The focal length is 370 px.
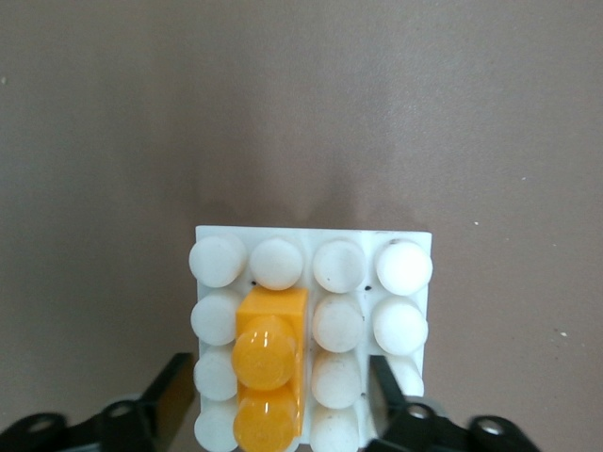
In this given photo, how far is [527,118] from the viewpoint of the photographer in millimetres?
181

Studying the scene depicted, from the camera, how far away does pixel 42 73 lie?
201mm

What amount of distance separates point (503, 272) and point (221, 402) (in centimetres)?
15.8

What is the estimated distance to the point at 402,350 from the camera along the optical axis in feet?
0.571

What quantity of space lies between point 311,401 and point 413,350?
58 mm

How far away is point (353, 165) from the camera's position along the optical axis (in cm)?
19.2

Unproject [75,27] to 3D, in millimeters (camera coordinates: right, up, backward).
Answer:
(-123, 109, -196)

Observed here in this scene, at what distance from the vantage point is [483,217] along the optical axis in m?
0.190

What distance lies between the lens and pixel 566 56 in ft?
0.575

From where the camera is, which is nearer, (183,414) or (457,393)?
(183,414)

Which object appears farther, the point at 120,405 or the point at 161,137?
the point at 161,137

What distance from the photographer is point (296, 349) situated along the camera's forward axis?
0.148 metres

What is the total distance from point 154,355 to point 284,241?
0.378ft

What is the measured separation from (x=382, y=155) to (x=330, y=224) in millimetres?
45

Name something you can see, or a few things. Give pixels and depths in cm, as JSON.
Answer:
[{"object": "yellow block", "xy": [268, 378], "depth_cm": 13.4}]

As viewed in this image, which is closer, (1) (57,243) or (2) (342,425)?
(2) (342,425)

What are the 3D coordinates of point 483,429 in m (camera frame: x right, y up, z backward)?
(0.049, -0.055, -0.099)

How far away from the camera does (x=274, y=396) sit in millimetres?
142
